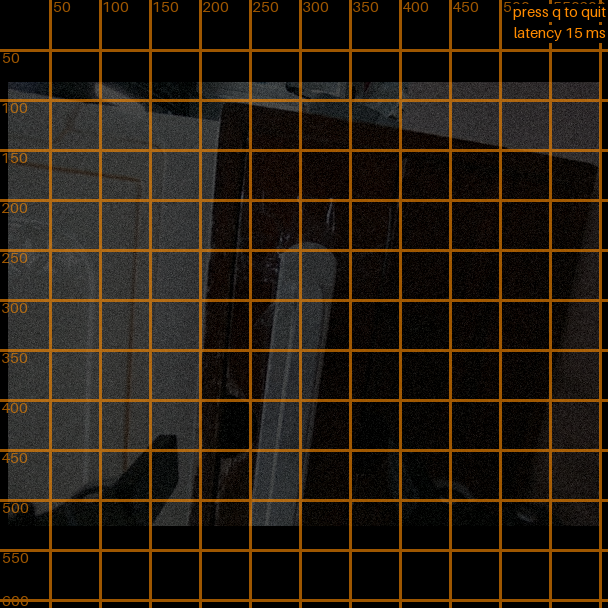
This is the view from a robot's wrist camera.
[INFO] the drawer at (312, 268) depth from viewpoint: 18.9 centimetres
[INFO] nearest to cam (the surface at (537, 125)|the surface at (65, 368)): The surface at (65, 368)
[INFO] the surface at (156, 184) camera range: 19.0 centimetres
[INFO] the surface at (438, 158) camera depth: 18.9 centimetres
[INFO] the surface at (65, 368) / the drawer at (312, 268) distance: 15.2 centimetres
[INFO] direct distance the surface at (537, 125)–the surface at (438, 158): 12.3 centimetres
